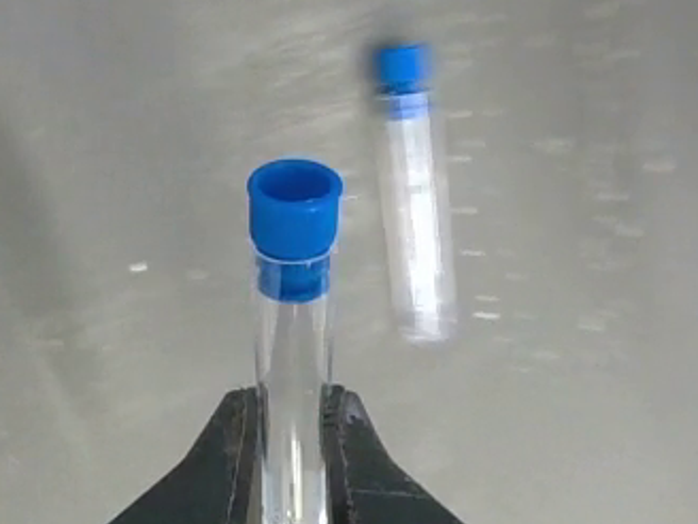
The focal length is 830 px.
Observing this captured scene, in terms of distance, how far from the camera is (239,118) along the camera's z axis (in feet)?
0.73

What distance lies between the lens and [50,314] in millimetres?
216

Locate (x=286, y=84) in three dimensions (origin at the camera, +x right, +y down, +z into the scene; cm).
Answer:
(-1.7, -4.8, 22.5)

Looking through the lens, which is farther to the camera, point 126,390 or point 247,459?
point 126,390

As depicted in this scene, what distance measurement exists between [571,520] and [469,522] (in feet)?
0.14

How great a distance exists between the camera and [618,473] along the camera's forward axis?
306mm

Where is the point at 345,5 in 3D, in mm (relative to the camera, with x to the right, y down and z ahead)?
(-1, -68, 226)

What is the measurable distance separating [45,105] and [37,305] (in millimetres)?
52

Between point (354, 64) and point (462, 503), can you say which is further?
point (462, 503)

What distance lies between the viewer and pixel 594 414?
0.29m

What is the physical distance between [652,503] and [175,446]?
0.19 meters

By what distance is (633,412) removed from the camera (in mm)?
301

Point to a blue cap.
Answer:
(294, 224)

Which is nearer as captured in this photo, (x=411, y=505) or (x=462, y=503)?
(x=411, y=505)

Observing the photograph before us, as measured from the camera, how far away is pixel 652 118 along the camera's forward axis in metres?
0.27

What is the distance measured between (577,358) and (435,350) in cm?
5.5

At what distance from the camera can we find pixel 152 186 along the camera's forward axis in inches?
8.59

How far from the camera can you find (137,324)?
0.23m
